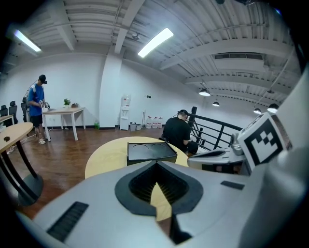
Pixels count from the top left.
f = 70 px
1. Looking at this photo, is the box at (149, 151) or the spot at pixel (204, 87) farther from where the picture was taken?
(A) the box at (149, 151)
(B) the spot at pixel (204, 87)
(B)
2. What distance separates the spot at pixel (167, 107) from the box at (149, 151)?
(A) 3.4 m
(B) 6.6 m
(A)
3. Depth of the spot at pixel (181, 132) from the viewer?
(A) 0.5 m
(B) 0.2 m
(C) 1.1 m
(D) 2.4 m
(C)
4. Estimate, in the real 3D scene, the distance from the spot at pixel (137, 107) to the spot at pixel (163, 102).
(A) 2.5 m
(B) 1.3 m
(B)
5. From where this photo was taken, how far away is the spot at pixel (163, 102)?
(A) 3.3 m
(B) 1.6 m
(A)
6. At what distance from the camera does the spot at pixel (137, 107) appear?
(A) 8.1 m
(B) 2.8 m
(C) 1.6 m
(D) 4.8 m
(B)
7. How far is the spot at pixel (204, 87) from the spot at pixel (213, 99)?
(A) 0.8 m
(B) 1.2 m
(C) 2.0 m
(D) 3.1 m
(B)
